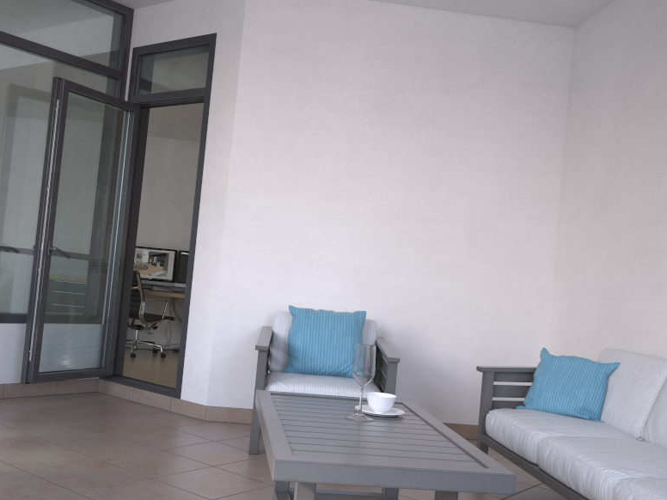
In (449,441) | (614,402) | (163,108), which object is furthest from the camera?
(163,108)

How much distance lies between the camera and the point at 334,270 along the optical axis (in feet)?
16.7

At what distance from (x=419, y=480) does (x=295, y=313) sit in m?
2.56

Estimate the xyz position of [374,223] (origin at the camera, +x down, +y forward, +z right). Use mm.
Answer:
(-176, 5131, 274)

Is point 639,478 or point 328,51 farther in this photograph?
point 328,51

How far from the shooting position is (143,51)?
566 cm

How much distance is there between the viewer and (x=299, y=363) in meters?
4.53

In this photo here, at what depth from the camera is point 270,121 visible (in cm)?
505

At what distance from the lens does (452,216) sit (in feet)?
17.1

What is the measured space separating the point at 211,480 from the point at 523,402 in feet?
5.70

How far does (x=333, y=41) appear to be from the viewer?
16.8 ft

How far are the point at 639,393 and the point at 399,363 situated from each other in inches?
71.5

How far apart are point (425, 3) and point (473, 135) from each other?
0.94 metres

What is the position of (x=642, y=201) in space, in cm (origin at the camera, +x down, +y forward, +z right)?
(-27, 427, 171)

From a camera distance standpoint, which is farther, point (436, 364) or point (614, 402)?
point (436, 364)

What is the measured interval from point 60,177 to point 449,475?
148 inches

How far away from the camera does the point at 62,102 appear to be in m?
4.97

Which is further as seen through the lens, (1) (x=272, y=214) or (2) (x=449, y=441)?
(1) (x=272, y=214)

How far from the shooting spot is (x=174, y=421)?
484cm

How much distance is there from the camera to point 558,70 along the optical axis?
534 centimetres

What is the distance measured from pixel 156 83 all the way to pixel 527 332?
3198 millimetres

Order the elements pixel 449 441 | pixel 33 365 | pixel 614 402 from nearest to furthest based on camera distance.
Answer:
pixel 449 441, pixel 614 402, pixel 33 365

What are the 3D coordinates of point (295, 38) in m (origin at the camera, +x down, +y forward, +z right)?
(-1.42, 5.09, -0.26)
